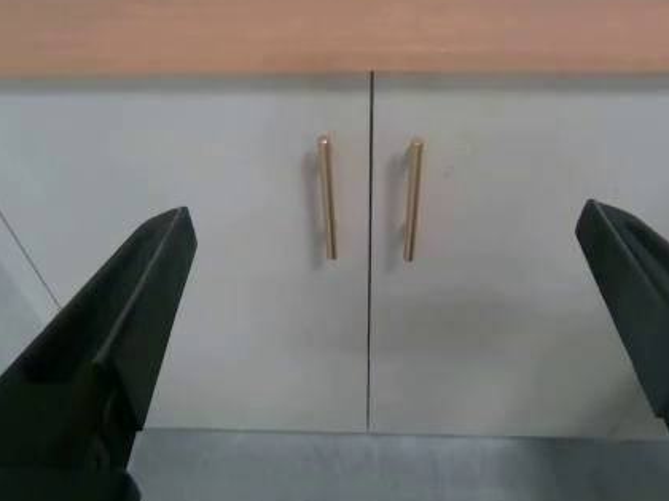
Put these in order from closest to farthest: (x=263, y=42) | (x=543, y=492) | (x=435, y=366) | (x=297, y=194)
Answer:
(x=263, y=42), (x=297, y=194), (x=435, y=366), (x=543, y=492)

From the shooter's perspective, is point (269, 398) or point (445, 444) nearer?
point (269, 398)

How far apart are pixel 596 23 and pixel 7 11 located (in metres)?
0.466

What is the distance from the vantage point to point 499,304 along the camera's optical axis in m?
0.576

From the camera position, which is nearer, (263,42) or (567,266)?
(263,42)

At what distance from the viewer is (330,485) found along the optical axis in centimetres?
87.3

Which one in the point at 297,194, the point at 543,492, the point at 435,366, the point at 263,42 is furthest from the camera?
the point at 543,492

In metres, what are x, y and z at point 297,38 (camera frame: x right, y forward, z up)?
(-0.028, 0.385, 0.157)

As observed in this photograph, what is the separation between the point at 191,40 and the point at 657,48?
33.6 centimetres

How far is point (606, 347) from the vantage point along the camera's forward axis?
0.632m

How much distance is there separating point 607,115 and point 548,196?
8.7 cm

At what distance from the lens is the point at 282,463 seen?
35.34 inches

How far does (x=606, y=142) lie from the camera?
1.387 ft

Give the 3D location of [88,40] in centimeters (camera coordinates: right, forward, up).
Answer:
(-18.7, 40.0, 16.1)

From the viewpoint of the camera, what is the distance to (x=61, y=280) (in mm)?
576

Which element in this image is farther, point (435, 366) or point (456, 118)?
point (435, 366)

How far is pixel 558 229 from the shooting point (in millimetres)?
494

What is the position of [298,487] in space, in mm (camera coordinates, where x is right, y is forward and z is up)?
(-59, 874, -395)

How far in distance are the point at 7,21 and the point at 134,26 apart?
0.108 m

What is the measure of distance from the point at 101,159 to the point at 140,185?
3.9cm

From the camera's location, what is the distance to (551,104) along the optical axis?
1.308ft

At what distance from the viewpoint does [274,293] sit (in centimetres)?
57.3

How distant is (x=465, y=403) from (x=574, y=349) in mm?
174
